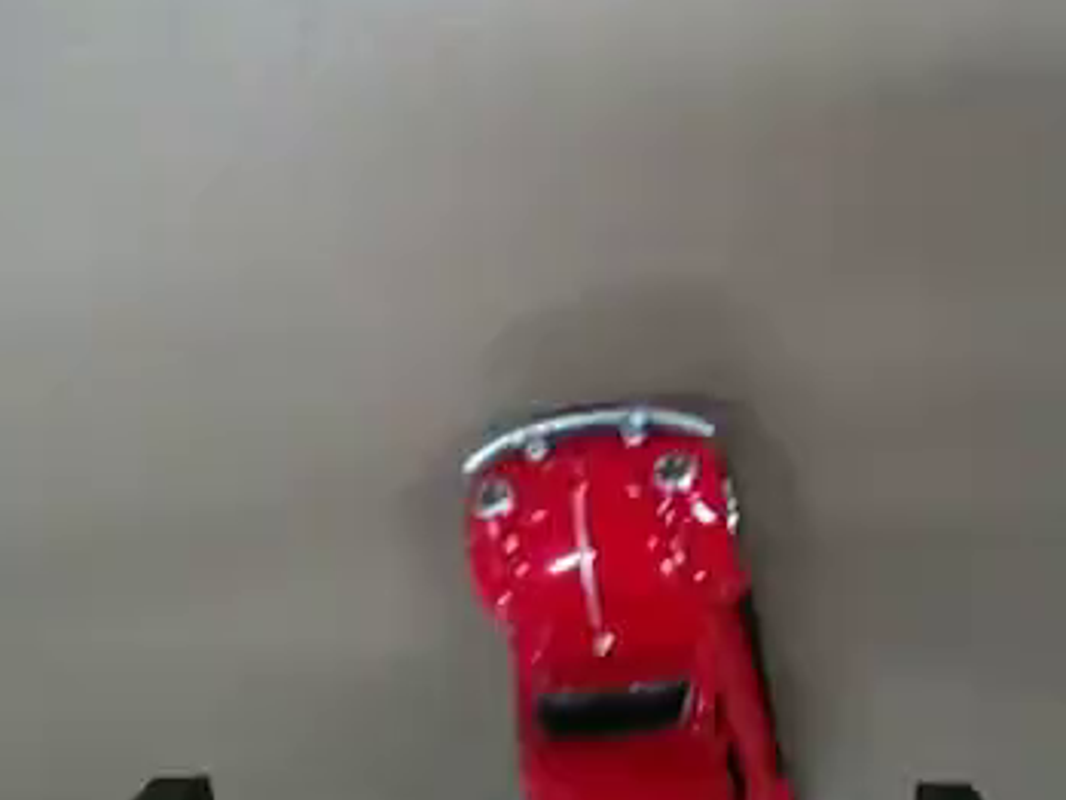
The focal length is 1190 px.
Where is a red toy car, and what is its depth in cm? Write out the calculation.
Position in the image: (600, 508)
Opposite edges: (519, 725), (761, 675)
Span in the image = √((761 - 519)² + (725 - 675)²) = 247 px
Actual span ≈ 4.2 cm
Distance from the camera = focal length × actual span / span in the image = 1190 × 4.2 / 247 = 20.2 cm
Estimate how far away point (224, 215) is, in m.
0.21
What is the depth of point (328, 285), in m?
0.21
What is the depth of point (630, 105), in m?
0.19
